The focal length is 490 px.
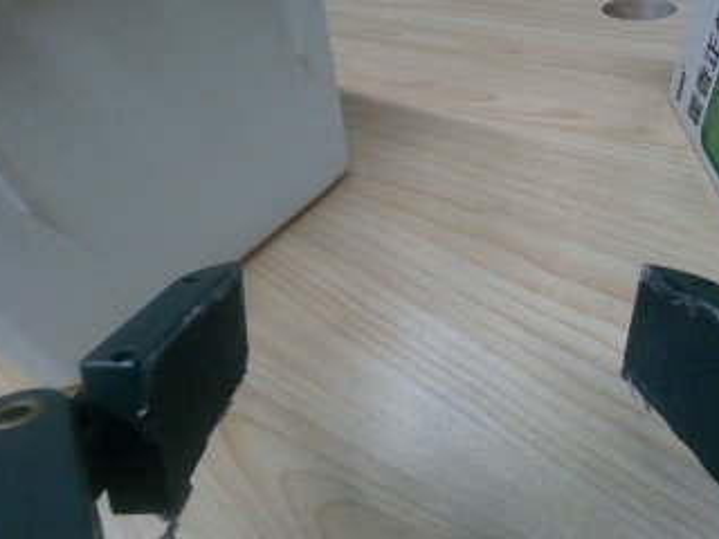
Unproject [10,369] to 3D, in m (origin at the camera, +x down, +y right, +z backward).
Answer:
(0.037, -0.127, -0.185)

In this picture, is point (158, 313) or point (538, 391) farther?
point (538, 391)

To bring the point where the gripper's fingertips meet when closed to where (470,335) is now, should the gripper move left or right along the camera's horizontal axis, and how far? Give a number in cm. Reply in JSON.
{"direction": "right", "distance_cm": 2.2}

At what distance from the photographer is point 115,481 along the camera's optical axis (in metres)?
0.069

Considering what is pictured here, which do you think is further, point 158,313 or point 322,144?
point 322,144

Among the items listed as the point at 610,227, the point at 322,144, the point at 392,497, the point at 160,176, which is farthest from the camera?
the point at 322,144

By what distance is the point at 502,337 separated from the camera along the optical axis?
0.524 ft

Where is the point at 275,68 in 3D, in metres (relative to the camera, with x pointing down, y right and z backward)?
(-0.073, -0.030, -0.178)

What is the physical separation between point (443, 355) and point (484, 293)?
31 millimetres

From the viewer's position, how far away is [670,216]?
18.7 cm

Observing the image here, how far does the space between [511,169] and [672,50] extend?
0.529 ft

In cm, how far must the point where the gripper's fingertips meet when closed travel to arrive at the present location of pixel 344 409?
5.7

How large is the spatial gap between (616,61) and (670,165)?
0.371 ft

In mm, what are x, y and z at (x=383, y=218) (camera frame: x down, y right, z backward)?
(-22, 11, -214)

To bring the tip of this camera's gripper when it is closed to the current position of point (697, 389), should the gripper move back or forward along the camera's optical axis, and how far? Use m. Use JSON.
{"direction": "back", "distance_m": 0.038}

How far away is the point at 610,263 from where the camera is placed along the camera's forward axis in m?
0.175

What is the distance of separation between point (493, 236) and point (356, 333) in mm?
70

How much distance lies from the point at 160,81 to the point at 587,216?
6.42 inches

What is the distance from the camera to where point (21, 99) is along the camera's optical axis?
12.5 cm

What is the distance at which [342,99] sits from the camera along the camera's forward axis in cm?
30.2

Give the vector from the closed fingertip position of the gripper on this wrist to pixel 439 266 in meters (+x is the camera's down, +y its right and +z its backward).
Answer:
(-0.008, 0.016, -0.076)

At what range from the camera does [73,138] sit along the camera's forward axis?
0.137 meters

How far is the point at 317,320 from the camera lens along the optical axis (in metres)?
0.178

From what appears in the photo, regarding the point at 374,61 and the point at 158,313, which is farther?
the point at 374,61

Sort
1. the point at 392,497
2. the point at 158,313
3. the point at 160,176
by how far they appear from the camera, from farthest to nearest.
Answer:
the point at 160,176 > the point at 392,497 > the point at 158,313

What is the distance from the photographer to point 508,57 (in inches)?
12.31

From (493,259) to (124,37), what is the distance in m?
0.139
